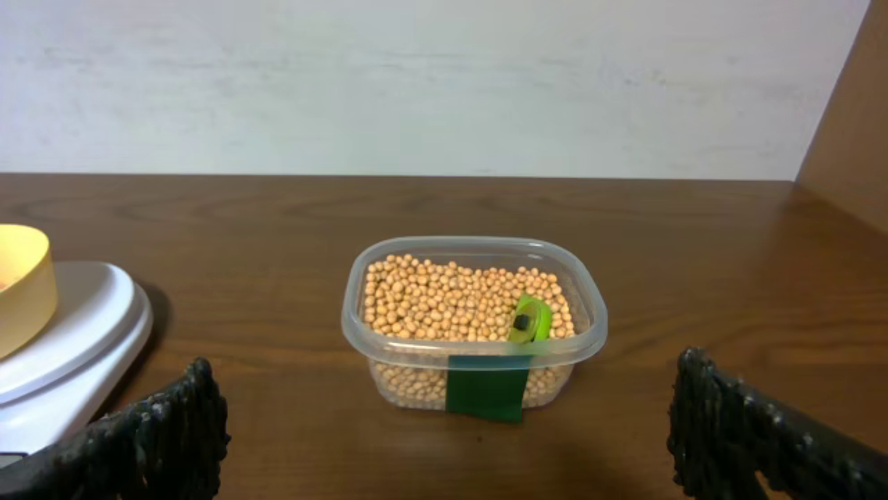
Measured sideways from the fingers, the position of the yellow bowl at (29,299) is 246 mm left.
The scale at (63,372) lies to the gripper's left.
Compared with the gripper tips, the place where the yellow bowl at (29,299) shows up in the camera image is higher.
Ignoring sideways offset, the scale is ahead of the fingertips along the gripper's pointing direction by 139 mm.
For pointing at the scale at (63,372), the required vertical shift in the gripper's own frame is down.
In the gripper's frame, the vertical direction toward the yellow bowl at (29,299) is down.
